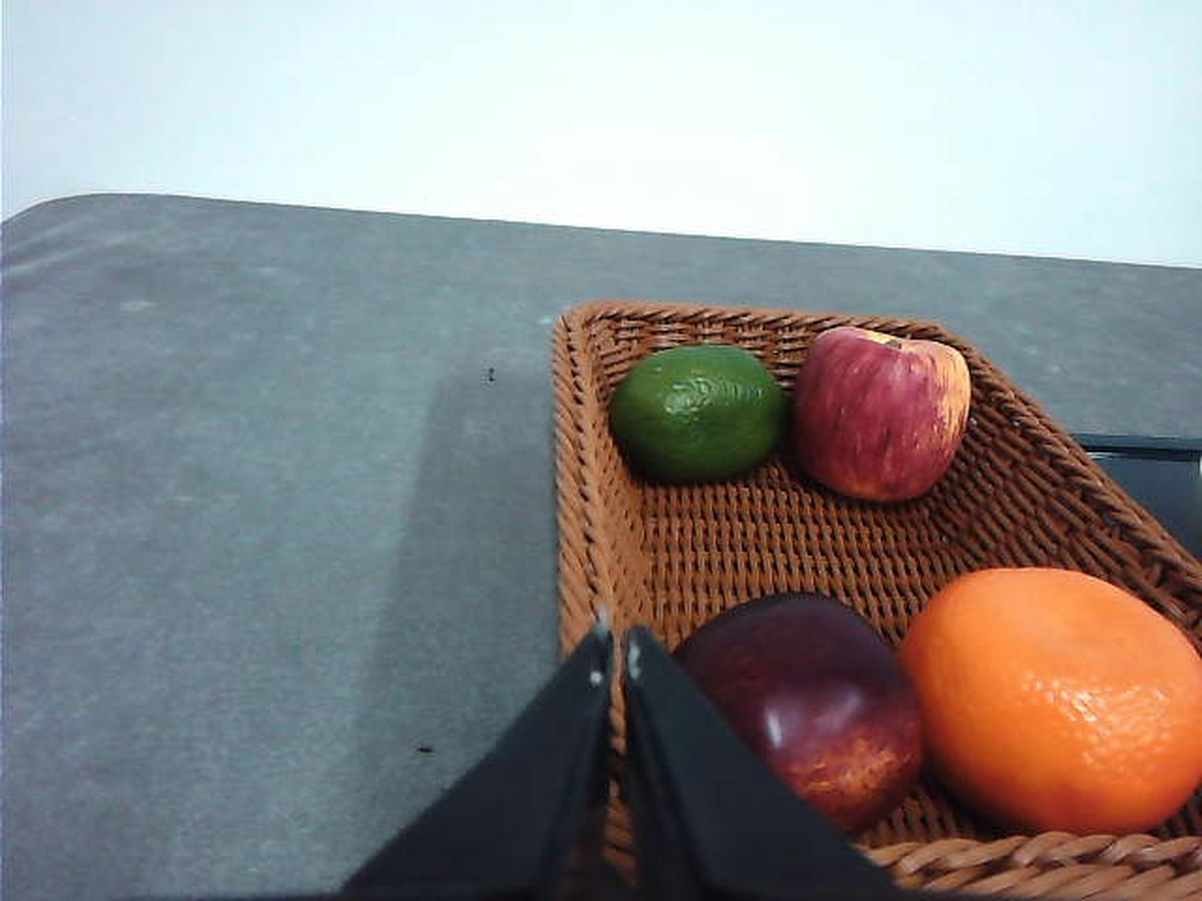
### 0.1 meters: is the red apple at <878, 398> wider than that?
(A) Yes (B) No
B

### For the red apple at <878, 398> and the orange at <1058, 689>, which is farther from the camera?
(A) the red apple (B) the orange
A

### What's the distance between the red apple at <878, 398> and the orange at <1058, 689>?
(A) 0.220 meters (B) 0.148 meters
B

